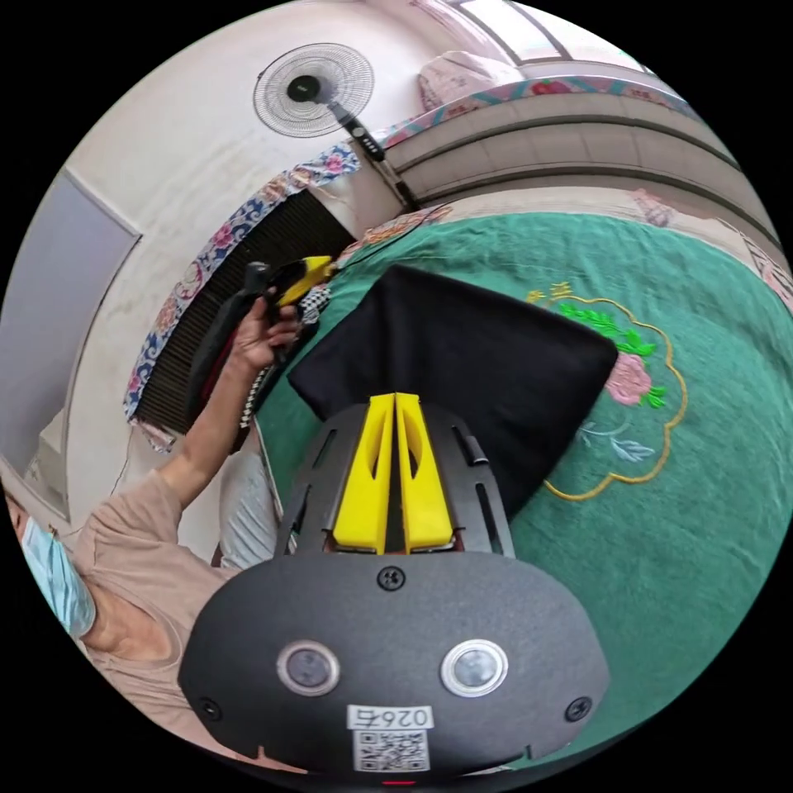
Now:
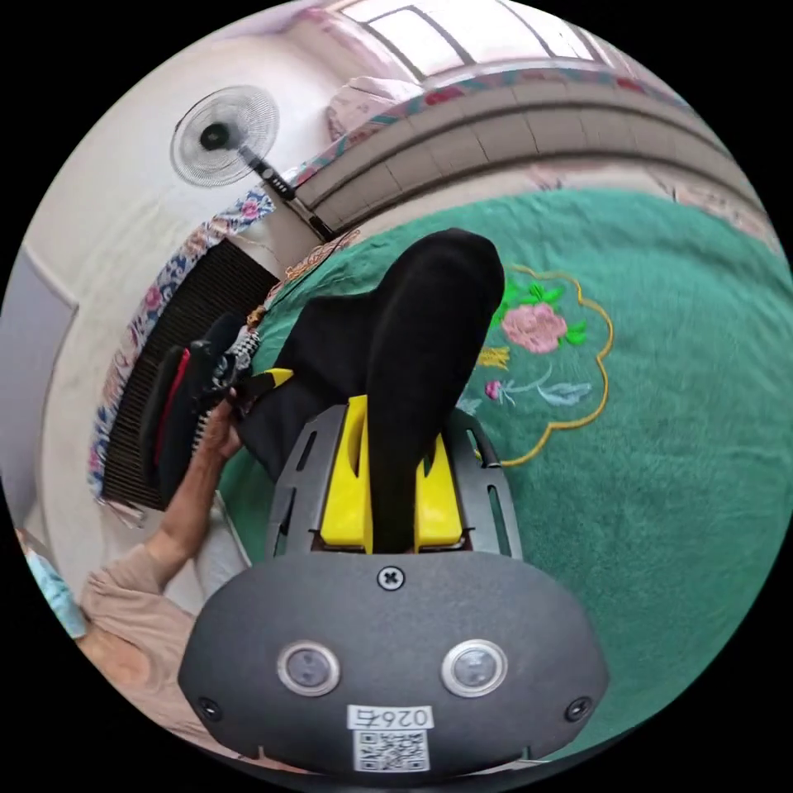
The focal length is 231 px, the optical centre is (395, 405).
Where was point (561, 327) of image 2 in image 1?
[645, 385]
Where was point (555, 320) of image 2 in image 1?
[642, 375]
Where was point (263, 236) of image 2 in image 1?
[345, 193]
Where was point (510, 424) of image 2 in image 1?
[579, 462]
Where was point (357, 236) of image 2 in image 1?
[449, 213]
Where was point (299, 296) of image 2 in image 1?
[380, 262]
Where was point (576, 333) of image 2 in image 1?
[656, 396]
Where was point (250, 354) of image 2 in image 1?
[319, 310]
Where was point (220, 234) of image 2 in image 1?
[301, 184]
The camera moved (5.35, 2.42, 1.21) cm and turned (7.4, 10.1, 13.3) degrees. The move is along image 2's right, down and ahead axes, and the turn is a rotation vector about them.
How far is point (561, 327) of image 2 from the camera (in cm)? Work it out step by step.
Same point in image 1: (645, 385)
Lens distortion: too large to triangulate
Estimated depth ~ 19.0 cm
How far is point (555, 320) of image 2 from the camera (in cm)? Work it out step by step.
Same point in image 1: (642, 375)
Lens distortion: too large to triangulate
Estimated depth ~ 19.7 cm
